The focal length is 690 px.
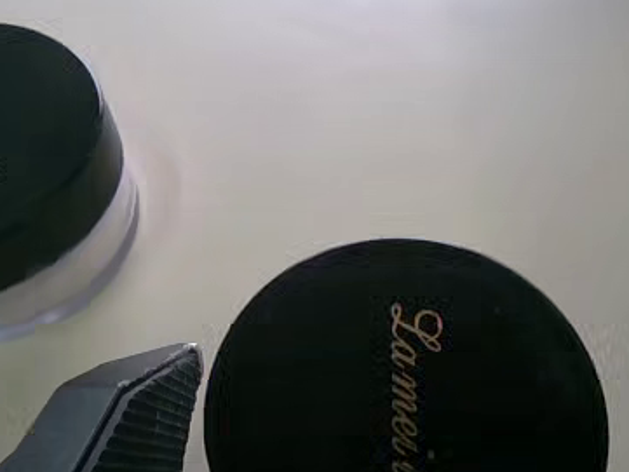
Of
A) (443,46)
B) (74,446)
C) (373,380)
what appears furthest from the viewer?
(443,46)

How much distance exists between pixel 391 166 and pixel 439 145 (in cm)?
1.3

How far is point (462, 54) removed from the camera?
177 millimetres

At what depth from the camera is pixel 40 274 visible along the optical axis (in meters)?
0.12

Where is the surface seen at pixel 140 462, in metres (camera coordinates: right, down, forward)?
(-0.019, 0.025, 0.076)

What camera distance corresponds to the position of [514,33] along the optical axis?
180mm

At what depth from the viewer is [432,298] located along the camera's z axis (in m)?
0.10

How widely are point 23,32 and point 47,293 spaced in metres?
0.05

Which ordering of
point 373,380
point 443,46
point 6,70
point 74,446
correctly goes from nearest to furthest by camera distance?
point 74,446
point 373,380
point 6,70
point 443,46

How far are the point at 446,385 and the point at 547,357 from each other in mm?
15

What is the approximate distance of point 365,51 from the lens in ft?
0.59

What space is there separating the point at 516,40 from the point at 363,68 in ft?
0.14

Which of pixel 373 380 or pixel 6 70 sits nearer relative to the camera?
pixel 373 380

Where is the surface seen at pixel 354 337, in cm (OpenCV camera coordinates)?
(0.6, 1.4, 9.5)

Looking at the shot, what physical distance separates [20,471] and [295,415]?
3.6cm

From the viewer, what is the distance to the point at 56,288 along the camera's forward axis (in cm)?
12.9

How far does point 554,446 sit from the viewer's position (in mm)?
87

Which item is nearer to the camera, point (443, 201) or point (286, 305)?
point (286, 305)

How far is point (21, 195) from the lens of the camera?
11.4 centimetres

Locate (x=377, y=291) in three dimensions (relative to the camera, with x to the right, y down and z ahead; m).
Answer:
(0.009, 0.008, 0.095)

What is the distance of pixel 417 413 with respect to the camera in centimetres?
8.9

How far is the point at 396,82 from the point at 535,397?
102mm

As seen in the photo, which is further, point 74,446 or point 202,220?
point 202,220
